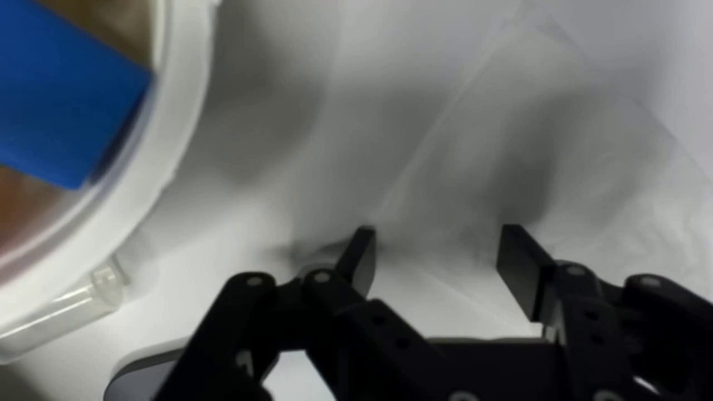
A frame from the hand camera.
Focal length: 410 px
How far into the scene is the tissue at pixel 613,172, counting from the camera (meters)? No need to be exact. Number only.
0.19
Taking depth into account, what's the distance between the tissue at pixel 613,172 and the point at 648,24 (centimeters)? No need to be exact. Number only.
6
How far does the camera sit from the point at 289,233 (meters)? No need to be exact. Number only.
0.16
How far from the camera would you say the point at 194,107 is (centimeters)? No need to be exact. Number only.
8
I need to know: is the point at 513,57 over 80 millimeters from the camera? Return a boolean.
True
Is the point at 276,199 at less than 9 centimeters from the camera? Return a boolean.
False
